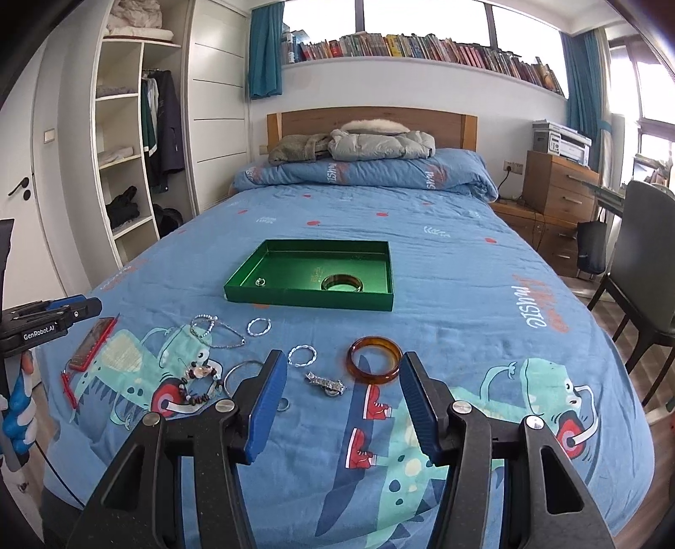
<question>Can you see whether pixel (262, 112) or pixel (535, 241) is farther from the camera?</question>
<answer>It would be pixel (262, 112).</answer>
<question>Can you see whether pixel (375, 131) or pixel (438, 145) is farther from the camera?</question>
<answer>It would be pixel (438, 145).</answer>
<question>Can you see whether pixel (391, 502) or pixel (381, 239) is farther from the camera?</question>
<answer>It would be pixel (381, 239).</answer>
<question>please estimate depth for pixel (168, 263)
I need it in m. A rough figure will do.</question>
<answer>Close to 0.6 metres.</answer>
<question>How far do you reckon pixel (535, 241) is from pixel (391, 502) in m? A rough figure will do.</question>
<answer>Approximately 1.8 metres.</answer>
